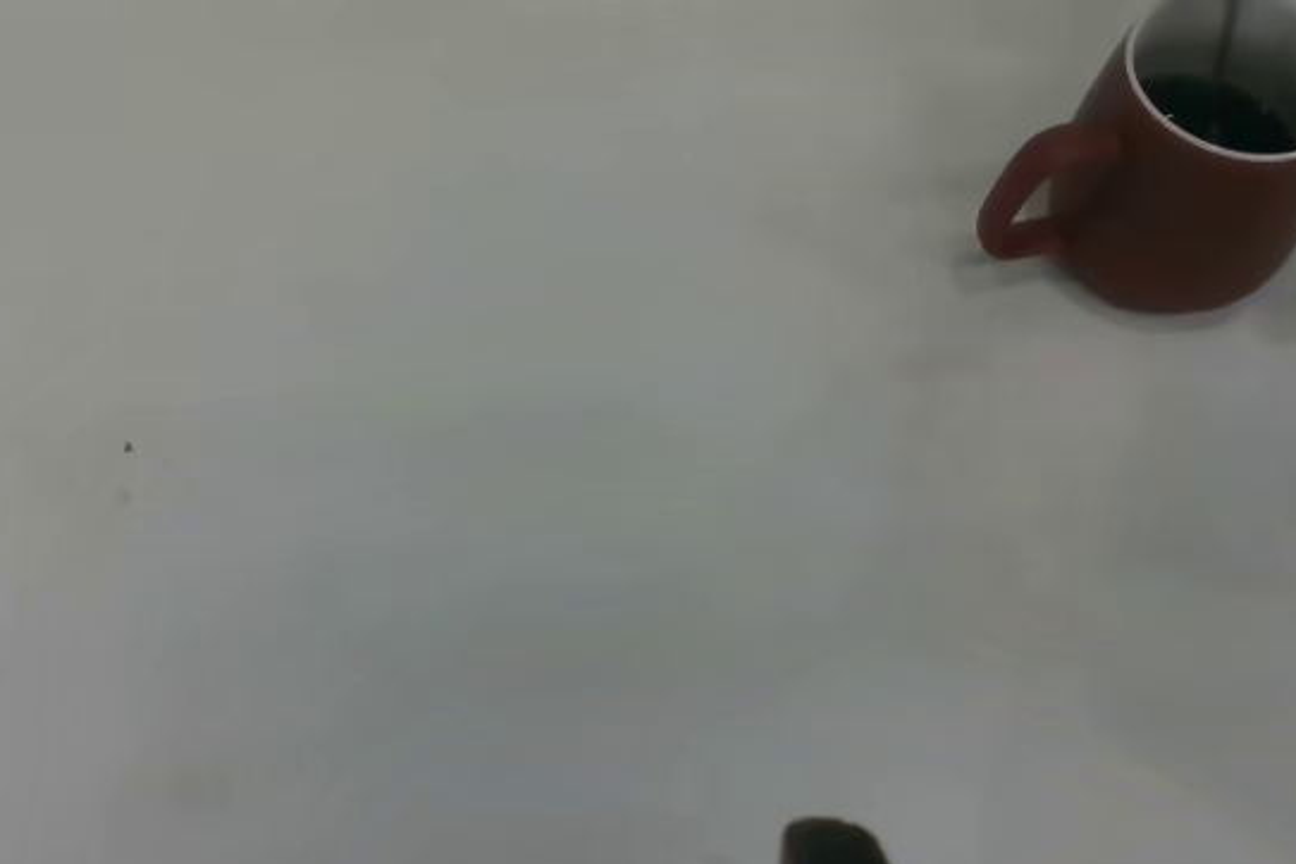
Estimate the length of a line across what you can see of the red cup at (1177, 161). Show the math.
Physical span ~ 9.9 cm
Opposite edges: (1093, 83), (1286, 262)
Span in pixels = sqrt((1286 - 1093)**2 + (262 - 83)**2) = 263 px
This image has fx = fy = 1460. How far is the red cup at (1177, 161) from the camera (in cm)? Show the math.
Depth = focal length * physical span / span in pixels = 1460 * 9.9 / 263 = 55.0 cm
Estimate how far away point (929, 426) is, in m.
0.55
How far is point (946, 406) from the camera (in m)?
0.56
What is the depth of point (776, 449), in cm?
54.7
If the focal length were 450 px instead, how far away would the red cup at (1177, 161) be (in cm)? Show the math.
Depth = focal length * physical span / span in pixels = 450 * 9.9 / 263 = 16.9 cm
